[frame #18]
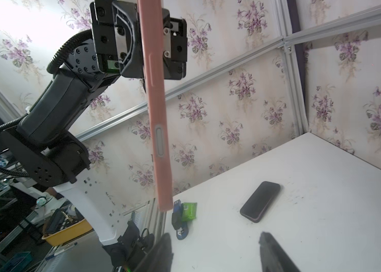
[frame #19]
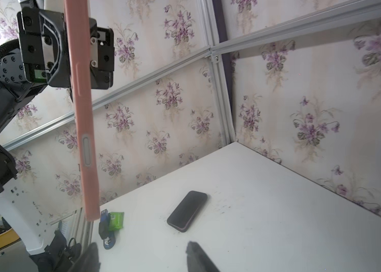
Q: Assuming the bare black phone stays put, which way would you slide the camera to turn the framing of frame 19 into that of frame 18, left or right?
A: Left
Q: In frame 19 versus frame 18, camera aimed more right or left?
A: Right
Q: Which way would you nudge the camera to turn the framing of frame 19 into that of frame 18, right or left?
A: Left
